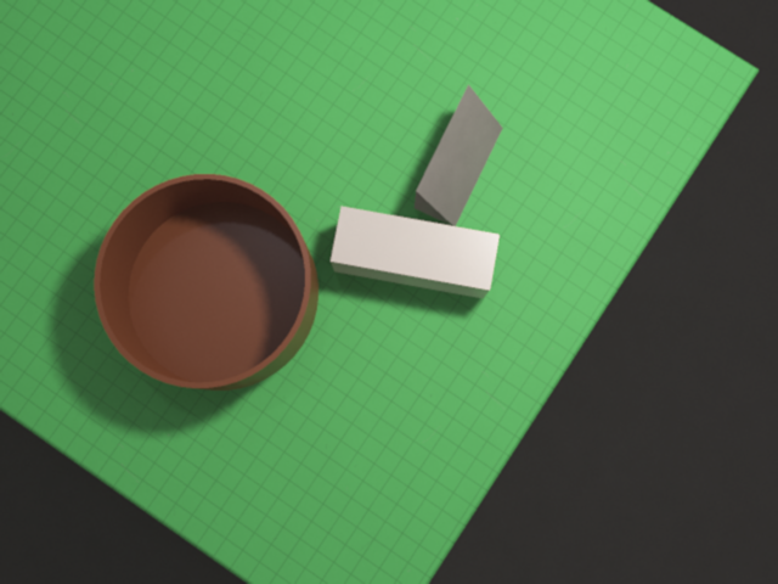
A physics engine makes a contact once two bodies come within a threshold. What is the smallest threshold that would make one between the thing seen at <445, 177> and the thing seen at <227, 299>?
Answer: around 3.4 in
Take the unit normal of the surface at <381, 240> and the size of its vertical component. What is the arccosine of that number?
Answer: around 0°
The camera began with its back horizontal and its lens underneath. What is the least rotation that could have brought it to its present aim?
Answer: around 8°
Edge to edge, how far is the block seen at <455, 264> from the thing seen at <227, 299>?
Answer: around 0.5 in
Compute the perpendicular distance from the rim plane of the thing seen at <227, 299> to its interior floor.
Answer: around 2.7 in
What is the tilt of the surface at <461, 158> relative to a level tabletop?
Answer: around 58°
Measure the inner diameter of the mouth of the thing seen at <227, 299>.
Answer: around 5.5 in
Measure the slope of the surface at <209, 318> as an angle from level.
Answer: around 0°
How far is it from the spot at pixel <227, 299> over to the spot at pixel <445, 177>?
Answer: around 7.4 in
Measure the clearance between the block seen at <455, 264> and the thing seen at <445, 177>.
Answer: around 0.4 in
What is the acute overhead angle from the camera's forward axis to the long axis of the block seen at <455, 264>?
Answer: around 79°
